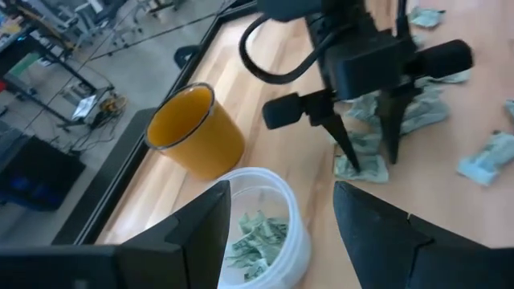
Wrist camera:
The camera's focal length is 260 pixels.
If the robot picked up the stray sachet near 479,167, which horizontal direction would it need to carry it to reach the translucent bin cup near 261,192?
left
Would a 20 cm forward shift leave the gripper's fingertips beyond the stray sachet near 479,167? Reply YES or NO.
YES
